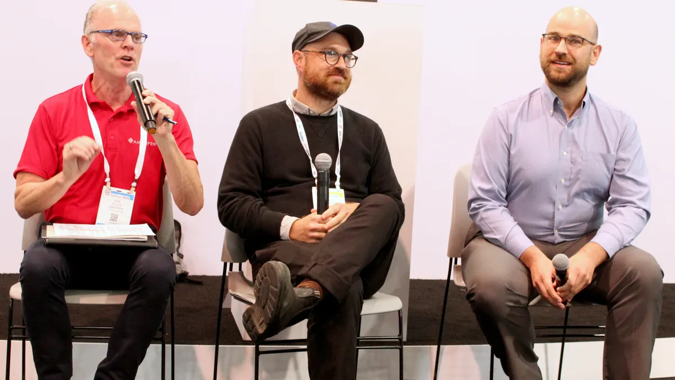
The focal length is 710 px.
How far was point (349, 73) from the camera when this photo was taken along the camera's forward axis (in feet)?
9.40

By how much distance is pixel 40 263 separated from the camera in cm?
228

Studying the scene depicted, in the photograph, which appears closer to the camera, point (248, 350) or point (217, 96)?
point (248, 350)

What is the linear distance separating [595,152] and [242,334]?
1746 mm

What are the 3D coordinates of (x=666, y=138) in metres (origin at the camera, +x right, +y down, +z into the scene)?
(2.27, -0.35, 4.86)

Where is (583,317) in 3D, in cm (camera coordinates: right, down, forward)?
(138, 71, 396)

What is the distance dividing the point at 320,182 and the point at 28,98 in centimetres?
269

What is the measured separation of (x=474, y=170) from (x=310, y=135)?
659 mm

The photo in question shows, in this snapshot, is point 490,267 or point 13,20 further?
point 13,20

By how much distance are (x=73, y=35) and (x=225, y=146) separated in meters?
1.13

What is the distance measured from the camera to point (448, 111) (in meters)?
4.70

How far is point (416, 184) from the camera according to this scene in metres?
4.69

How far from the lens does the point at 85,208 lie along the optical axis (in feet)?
8.44

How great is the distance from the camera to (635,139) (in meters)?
2.77

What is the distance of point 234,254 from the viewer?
8.78 feet

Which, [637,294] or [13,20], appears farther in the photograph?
[13,20]

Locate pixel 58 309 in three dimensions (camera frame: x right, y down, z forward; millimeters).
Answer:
(-903, 387, 2281)

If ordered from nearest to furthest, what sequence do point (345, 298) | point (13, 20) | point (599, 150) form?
point (345, 298)
point (599, 150)
point (13, 20)

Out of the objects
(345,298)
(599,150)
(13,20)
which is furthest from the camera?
(13,20)

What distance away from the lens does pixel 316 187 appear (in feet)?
8.70

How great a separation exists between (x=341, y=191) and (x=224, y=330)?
3.80 ft

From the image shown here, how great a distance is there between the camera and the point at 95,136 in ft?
8.55

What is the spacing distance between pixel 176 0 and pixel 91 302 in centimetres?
254
